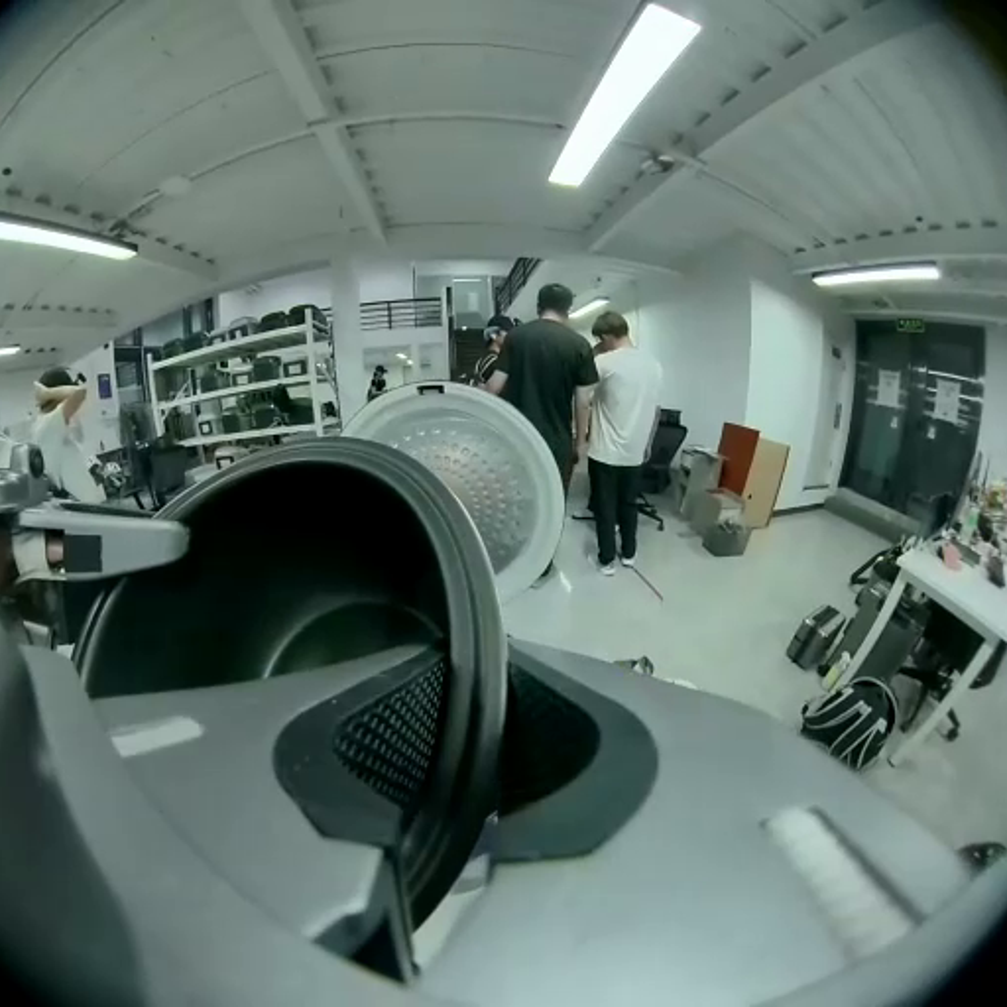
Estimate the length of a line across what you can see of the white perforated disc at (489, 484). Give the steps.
Real size ≈ 23.4 cm
Endpoints: (398, 388), (554, 551)
Size in the image = √((554 - 398)² + (551 - 388)²) = 226 px
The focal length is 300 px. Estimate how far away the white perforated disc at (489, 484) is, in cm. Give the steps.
Depth = focal length × real size / size in the image = 300 × 23.4 / 226 = 31.1 cm
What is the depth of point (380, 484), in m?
0.126
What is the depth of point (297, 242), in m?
2.121
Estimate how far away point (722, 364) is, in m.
2.305
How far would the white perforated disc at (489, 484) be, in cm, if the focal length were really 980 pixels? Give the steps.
Depth = focal length × real size / size in the image = 980 × 23.4 / 226 = 101.5 cm
